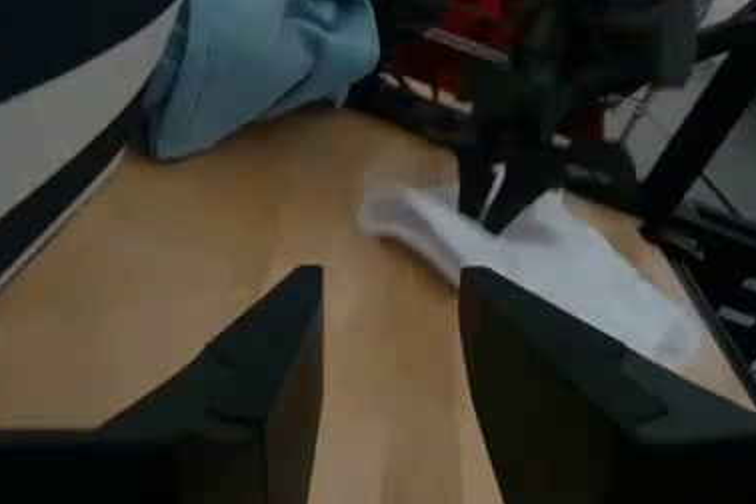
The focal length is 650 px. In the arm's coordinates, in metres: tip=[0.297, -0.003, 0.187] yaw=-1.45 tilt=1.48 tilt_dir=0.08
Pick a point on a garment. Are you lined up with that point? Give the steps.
Garment: at (273, 43)
Spot straight below the gripper: below the image
Error right in the image ≈ -0.038 m
Error up in the image ≈ 0.412 m
Image right, in the arm's axes = (cos(yaw), sin(yaw)) = (cos(-1.45), sin(-1.45)) = (0.121, -0.993)
Image up, in the arm's axes = (-sin(yaw), cos(yaw)) = (0.993, 0.121)
Move = error right × image right + error up × image up = -0.038 × (0.121, -0.993) + 0.412 × (0.993, 0.121) = (0.405, 0.088) m
New position = tip + move = (0.297, -0.003) + (0.405, 0.088) = (0.702, 0.085) m
Distance to move = √(0.405² + 0.088²) = 0.414 m
Lined up (within 0.02 m)? 0.414 ≥ 0.02, so no
